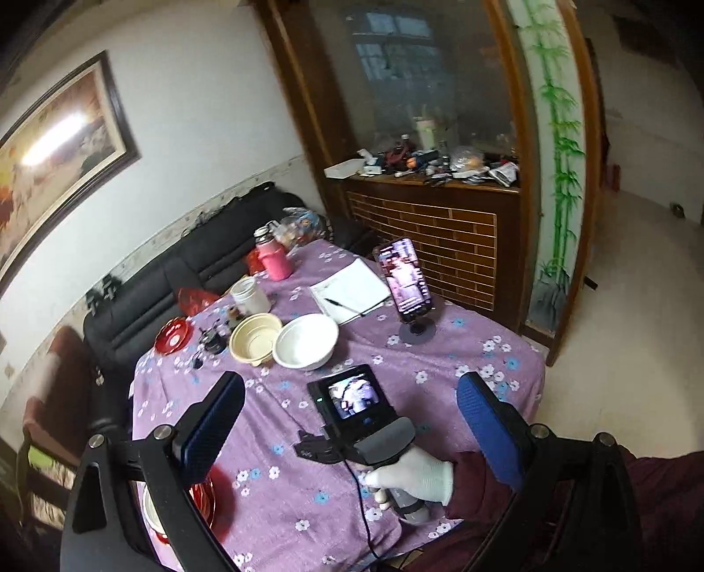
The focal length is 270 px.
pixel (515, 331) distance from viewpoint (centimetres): 120
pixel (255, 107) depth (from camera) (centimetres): 159
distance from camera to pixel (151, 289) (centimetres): 138
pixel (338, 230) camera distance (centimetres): 160
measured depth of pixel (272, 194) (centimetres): 176
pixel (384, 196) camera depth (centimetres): 133
